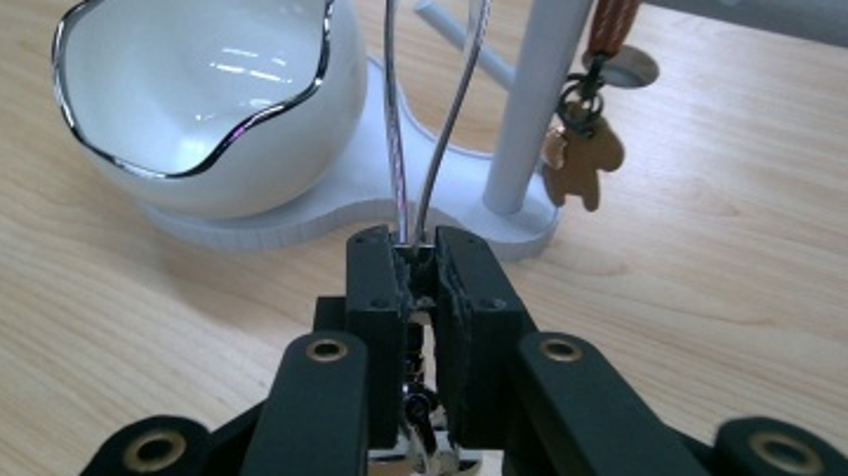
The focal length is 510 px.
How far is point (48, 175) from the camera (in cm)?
29.0
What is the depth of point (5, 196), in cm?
28.1
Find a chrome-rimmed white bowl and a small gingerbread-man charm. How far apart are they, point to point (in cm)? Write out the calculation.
Chrome-rimmed white bowl: pixel (210, 48), depth ≈ 26.2 cm
Small gingerbread-man charm: pixel (592, 154), depth ≈ 21.1 cm
Offset in the image plane ≈ 18.5 cm
Depth offset = 26.2 - 21.1 = 5.1 cm
Straight-line distance = √(offset in the image plane² + depth offset²) = √(18.5² + 5.1²) = 19.2 cm
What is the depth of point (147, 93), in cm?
26.8
